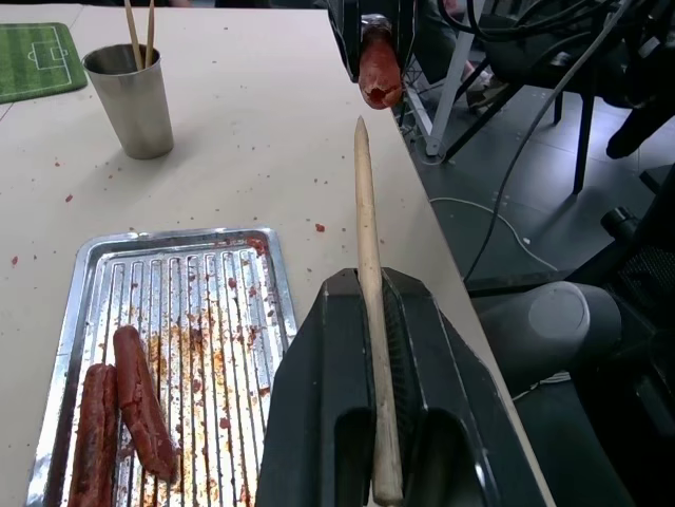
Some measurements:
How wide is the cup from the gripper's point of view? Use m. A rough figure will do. Approx. 0.05 meters.
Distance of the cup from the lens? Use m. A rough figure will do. Approx. 0.34 meters.
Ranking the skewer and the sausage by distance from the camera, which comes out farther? The sausage.
